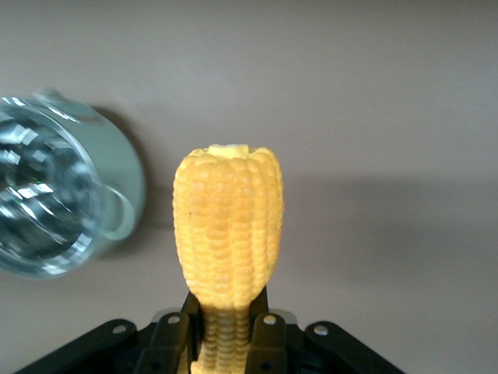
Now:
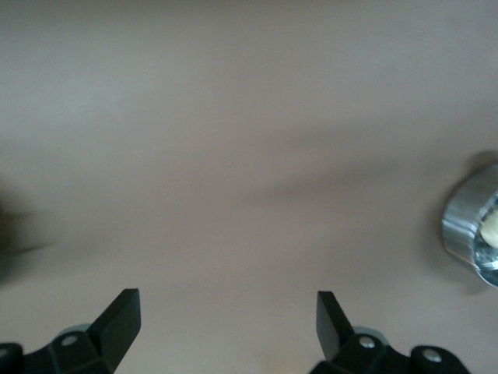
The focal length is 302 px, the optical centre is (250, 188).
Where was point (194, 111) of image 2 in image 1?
[383, 113]
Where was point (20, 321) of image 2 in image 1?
[135, 293]
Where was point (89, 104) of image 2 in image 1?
[271, 86]
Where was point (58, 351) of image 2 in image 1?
on the gripper
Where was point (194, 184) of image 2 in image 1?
[358, 194]
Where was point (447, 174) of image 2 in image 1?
out of view
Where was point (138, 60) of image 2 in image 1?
[337, 48]
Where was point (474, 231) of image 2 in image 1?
out of view
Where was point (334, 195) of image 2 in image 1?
out of view
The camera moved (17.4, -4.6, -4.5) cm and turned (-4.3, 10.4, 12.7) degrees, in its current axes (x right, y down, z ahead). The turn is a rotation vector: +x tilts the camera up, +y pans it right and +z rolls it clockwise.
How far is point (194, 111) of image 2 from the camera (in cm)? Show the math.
Same point in image 1: (383, 113)
Lens distortion: small
With the camera's turn undone = (383, 113) rotated by (4.3, -10.4, -12.7) degrees = (303, 73)
Disparity in x = 303 - 194 = 109 px
Pixels from centre = 303 - 250 = 53 px
Depth = (focal length * move right - pixels from centre * move ahead) / disparity = (302 * 17.4 - 53 * (-4.5)) / 109 = (5254.8 - (-238.5)) / 109 = 5493.3 / 109 = 50.4 cm
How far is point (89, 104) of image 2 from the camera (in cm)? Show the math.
Same point in image 1: (271, 86)
Lens distortion: small
With the camera's turn undone = (271, 86) rotated by (4.3, -10.4, -12.7) degrees = (190, 63)
Disparity in x = 190 - 89 = 101 px
Pixels from centre = 190 - 250 = -60 px
Depth = (focal length * move right - pixels from centre * move ahead) / disparity = (302 * 17.4 - (-60) * (-4.5)) / 101 = (5254.8 - 270) / 101 = 4984.8 / 101 = 49.4 cm
